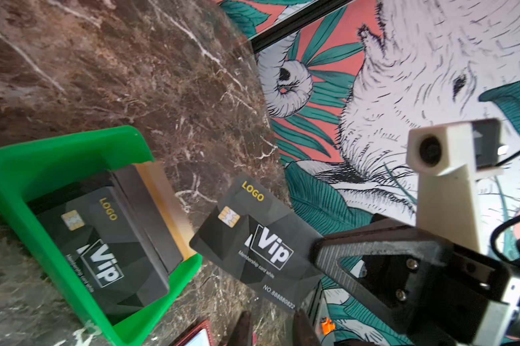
By how much should the gripper move forward to bring its tips level with the tray at 60,141 (millimeters)? Just the number.
Answer: 77
How do I reposition the tool tip sideways and up or down so it's aimed at the tray at 60,141 (millimeters)? Just the number. Use signs: + is right and down.
Answer: [-127, -52]
